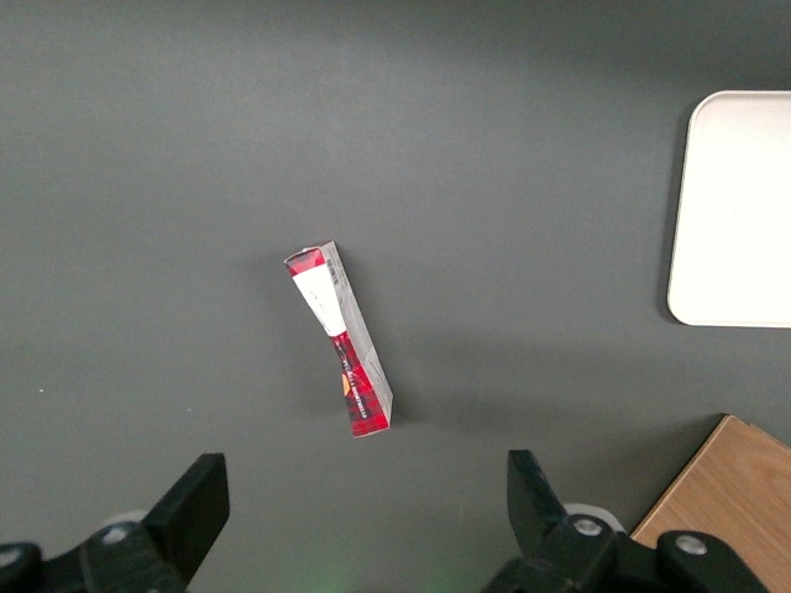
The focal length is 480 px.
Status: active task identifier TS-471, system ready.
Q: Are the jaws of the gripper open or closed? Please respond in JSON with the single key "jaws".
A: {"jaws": "open"}
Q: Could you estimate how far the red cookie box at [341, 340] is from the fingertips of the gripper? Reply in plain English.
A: Around 34.2 cm to the red cookie box at [341, 340].
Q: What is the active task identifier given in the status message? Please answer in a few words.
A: TS-471
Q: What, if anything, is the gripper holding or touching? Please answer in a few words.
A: Nothing
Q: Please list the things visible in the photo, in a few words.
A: Red and white carton, white tray-like object, brown wooden object, black gripper jaws, grey surface
